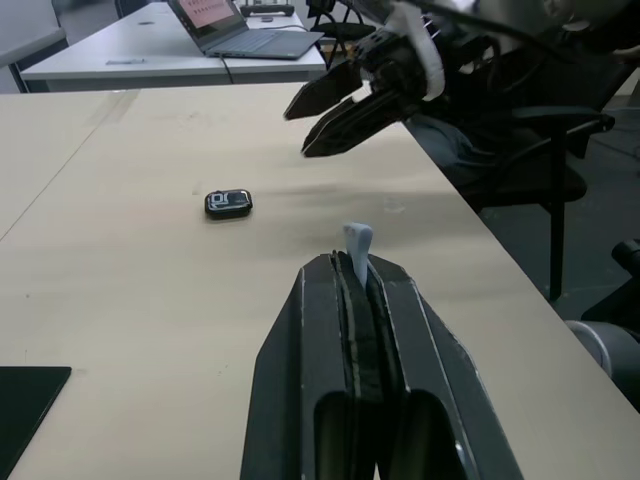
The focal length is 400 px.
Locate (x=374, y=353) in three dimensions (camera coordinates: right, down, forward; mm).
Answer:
(10, 18, 64)

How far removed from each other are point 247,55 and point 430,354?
1003 millimetres

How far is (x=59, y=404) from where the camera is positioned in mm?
200

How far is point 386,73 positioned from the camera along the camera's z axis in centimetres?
26.6

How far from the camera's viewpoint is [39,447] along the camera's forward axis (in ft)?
0.600

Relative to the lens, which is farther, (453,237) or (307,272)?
(453,237)

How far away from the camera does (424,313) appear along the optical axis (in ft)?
0.227

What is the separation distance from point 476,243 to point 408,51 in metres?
0.152

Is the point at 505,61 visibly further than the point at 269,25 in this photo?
No

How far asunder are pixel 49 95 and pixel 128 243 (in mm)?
477

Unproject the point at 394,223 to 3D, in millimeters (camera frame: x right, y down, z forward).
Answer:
(66, -16, 326)

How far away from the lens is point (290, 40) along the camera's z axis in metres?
1.036

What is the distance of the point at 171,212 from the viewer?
0.343 m

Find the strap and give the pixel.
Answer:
(358, 247)

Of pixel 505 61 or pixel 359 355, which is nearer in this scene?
pixel 359 355

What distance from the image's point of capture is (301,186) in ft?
1.241

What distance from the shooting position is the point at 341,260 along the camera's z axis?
8.3 centimetres

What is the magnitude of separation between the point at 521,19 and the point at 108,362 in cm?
32.4
